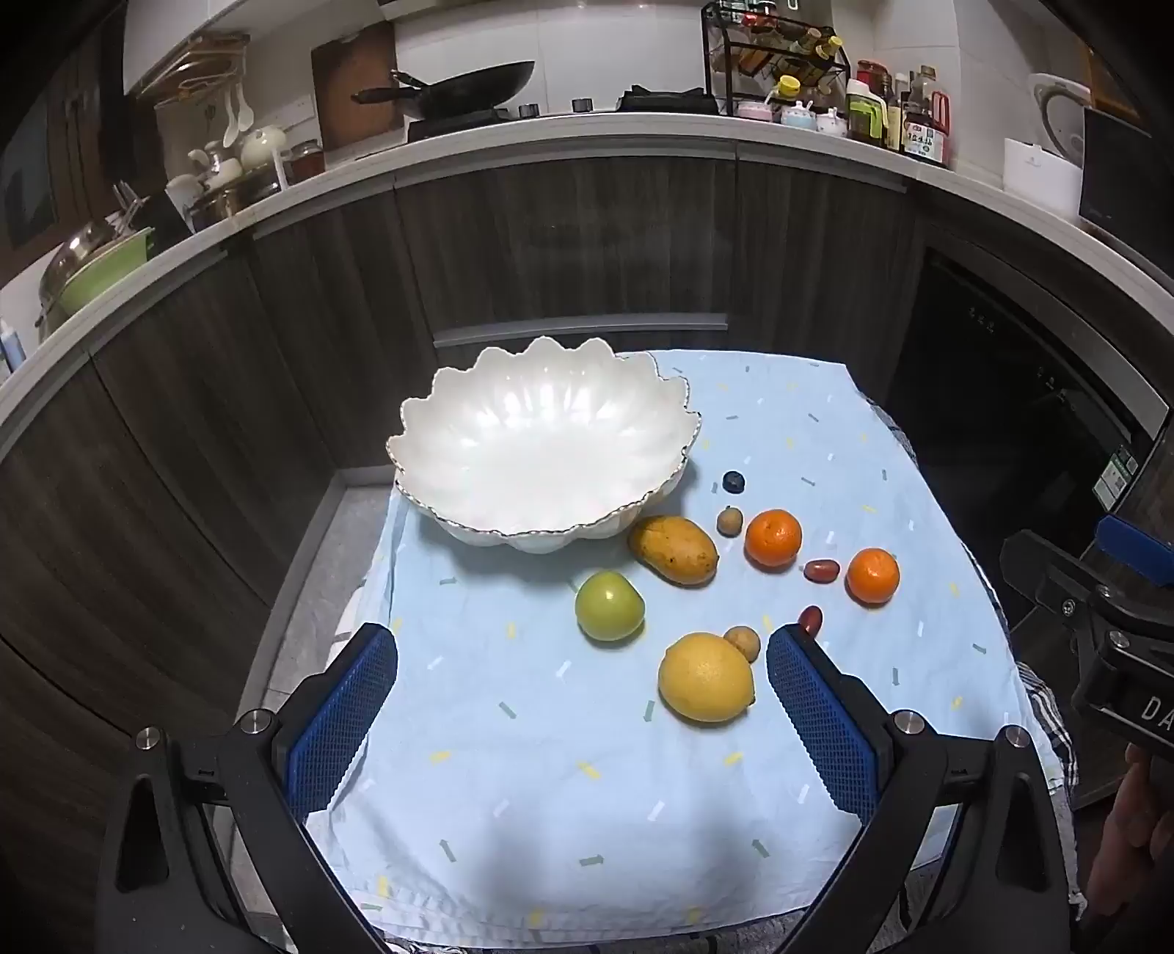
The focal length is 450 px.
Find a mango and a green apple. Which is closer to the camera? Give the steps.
Mango: pixel (673, 549), depth ≈ 33.2 cm
Green apple: pixel (610, 606), depth ≈ 29.2 cm
Compare the depths: 29.2 < 33.2
Closer to the camera: green apple
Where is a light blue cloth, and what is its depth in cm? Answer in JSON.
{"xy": [558, 793], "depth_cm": 23.8}
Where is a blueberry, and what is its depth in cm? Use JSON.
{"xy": [732, 481], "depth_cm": 40.5}
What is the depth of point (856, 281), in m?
0.700
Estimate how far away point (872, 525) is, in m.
0.360
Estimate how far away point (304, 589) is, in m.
0.938
